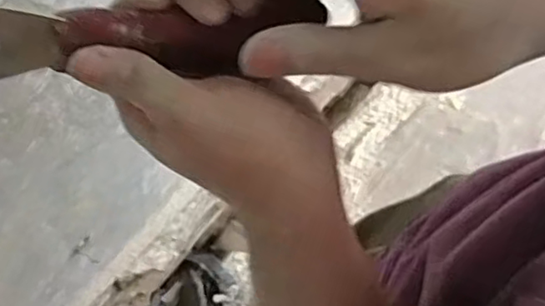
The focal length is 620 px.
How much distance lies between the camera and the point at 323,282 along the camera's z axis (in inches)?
10.25

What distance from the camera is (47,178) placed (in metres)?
0.470

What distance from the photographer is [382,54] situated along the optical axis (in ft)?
0.730

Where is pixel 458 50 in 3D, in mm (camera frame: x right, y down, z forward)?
(61, -35, 224)

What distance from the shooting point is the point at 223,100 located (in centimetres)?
22.8

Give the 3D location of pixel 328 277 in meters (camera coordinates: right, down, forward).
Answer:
(0.021, 0.049, 0.259)

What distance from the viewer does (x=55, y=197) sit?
1.711ft

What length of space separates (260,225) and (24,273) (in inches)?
16.75

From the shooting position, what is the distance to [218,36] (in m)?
0.248

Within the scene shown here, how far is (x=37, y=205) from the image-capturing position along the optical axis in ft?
1.611

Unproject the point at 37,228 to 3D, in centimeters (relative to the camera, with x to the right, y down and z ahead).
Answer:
(-20.8, 6.8, 52.9)

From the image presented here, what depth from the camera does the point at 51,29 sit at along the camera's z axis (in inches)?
8.59

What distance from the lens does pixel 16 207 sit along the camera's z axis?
1.499 ft
